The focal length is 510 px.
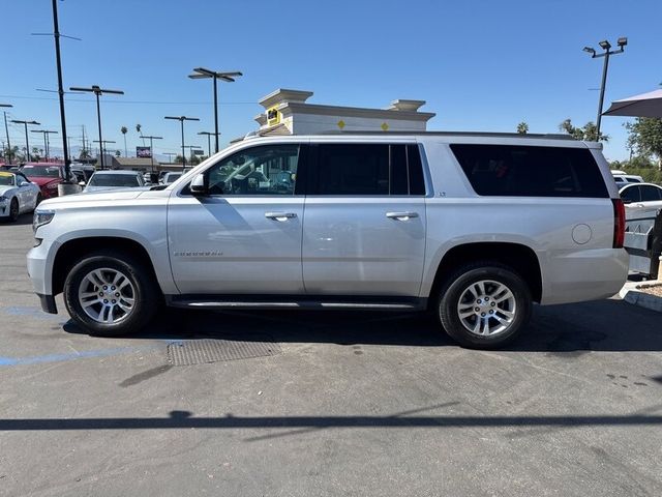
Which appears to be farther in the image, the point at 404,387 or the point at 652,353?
the point at 652,353

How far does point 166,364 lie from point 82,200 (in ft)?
6.02

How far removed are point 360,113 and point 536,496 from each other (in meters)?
27.0

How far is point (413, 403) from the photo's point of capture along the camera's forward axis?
3705 mm

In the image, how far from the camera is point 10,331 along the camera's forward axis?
16.9 feet

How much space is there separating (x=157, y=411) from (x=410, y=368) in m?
2.06

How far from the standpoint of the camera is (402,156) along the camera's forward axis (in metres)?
4.80

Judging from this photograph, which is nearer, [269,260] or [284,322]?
[269,260]

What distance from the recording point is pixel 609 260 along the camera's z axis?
468 centimetres

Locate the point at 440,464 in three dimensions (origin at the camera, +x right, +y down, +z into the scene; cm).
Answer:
(64, 126, 296)

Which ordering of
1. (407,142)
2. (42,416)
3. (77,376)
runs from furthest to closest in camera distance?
(407,142)
(77,376)
(42,416)

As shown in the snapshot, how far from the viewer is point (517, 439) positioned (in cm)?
325

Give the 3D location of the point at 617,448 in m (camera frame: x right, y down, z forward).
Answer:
(1.78, 1.24, 3.16)

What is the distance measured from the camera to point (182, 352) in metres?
4.64

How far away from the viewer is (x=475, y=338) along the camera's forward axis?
4.80 meters

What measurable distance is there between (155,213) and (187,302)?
89 cm

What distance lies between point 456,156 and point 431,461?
2827mm

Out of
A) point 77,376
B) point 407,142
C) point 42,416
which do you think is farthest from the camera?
point 407,142

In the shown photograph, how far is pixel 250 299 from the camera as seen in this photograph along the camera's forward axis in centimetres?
486

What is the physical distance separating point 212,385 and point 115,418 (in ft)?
2.46

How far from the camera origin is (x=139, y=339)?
4980 mm

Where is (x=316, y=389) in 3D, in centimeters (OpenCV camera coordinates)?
(-12, 109, 391)

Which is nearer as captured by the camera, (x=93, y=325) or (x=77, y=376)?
(x=77, y=376)
